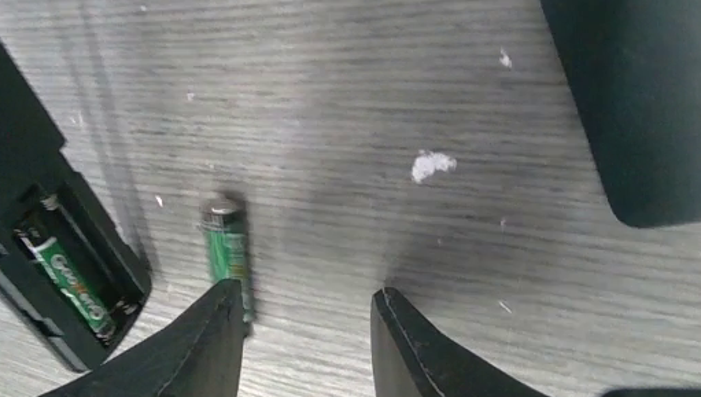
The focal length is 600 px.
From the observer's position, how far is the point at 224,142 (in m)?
0.151

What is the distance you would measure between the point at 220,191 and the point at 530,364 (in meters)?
0.090

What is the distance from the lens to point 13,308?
0.459 ft

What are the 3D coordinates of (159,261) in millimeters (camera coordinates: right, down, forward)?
(-60, 20, 181)

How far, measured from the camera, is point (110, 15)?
150 millimetres

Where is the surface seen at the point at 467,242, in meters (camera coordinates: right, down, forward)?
(0.026, 0.010, 0.134)

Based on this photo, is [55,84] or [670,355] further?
[55,84]

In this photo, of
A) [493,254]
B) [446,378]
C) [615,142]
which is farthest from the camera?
[493,254]

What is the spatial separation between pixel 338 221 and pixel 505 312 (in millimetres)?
45

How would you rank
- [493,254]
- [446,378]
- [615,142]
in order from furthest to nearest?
[493,254]
[615,142]
[446,378]

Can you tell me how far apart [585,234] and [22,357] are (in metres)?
0.235

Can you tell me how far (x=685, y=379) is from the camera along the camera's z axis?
12.6 cm

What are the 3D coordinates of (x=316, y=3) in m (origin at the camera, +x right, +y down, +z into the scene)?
(-0.007, -0.041, 0.126)

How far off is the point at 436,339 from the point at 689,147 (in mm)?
54

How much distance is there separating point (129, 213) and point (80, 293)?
0.110ft

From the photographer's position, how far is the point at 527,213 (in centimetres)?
12.6

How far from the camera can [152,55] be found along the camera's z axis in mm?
150

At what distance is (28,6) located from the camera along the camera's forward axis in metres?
0.161

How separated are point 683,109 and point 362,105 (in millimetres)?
61

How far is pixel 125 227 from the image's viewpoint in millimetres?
182

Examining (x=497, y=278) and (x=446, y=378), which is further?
(x=497, y=278)

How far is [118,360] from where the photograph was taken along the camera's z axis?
0.092 metres

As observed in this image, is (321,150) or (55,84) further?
(55,84)
